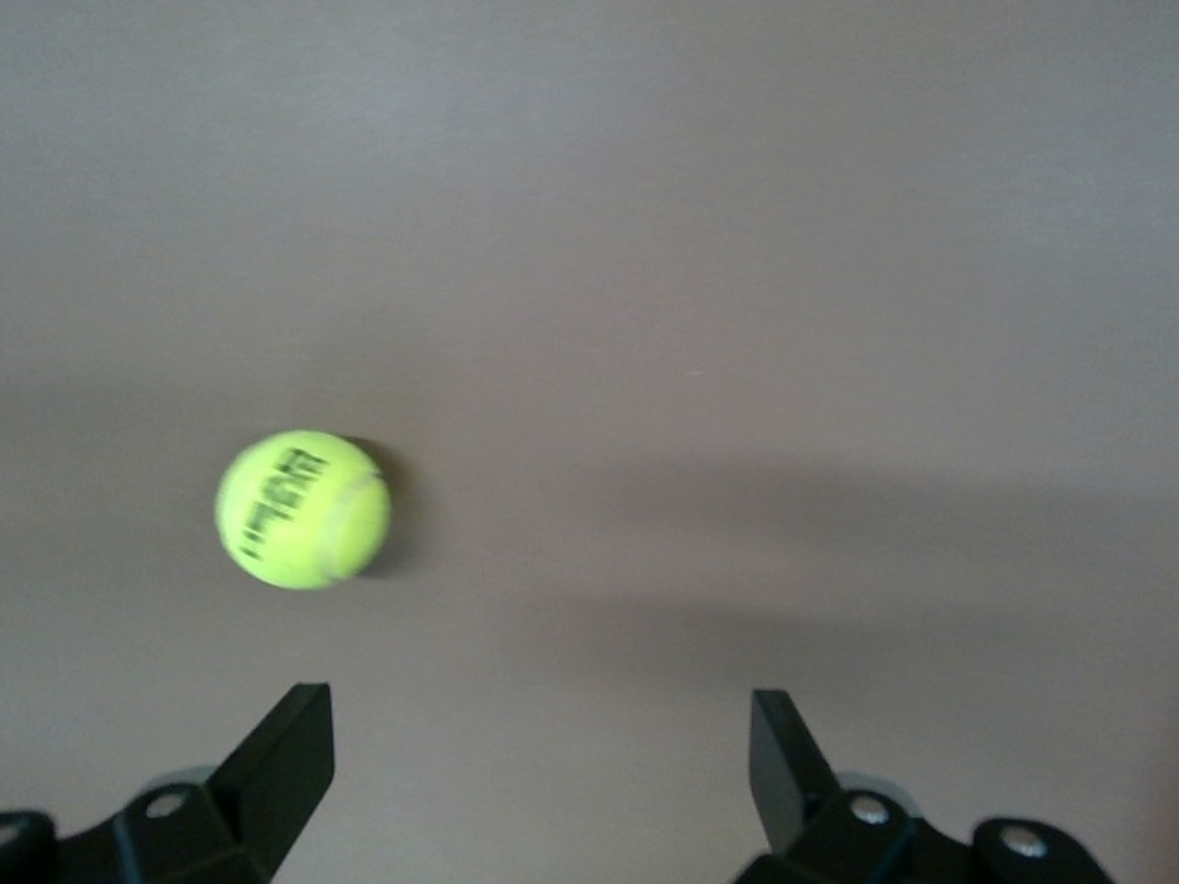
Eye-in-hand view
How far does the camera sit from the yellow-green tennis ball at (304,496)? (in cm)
Approximately 27.7 cm
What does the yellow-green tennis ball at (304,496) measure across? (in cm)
Approximately 6.8 cm
